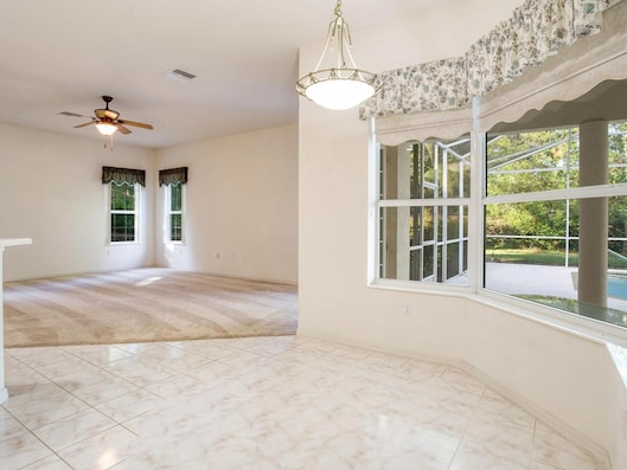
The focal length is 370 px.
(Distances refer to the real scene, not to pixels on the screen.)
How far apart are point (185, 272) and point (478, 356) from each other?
6.65 metres

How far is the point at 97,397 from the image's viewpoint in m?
2.49

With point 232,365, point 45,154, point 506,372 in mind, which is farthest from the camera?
point 45,154

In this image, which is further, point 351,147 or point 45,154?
point 45,154

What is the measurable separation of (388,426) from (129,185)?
26.9 ft

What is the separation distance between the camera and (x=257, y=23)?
3223mm

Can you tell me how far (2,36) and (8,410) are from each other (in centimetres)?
327

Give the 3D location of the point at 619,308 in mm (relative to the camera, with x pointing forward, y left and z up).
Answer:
(1928, -1591, -382)

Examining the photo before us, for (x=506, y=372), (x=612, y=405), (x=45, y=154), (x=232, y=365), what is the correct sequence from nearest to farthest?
1. (x=612, y=405)
2. (x=506, y=372)
3. (x=232, y=365)
4. (x=45, y=154)

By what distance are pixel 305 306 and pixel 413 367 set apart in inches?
47.7

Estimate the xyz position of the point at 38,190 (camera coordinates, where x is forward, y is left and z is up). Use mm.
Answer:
(7015, 5135, 845)

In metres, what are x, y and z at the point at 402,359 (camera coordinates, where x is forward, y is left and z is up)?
(3.16, -0.75, -1.05)

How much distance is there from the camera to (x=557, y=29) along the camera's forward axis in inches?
73.8

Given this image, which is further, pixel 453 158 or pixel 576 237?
pixel 453 158

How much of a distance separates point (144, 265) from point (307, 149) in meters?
6.74

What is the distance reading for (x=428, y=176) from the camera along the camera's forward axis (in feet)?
10.9

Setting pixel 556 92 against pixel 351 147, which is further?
pixel 351 147

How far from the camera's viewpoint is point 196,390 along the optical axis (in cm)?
259

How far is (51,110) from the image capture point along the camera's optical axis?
578 centimetres

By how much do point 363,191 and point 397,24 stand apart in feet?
4.76

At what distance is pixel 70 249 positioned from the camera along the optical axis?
296 inches

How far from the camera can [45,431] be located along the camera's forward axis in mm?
2090

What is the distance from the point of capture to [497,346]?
257cm
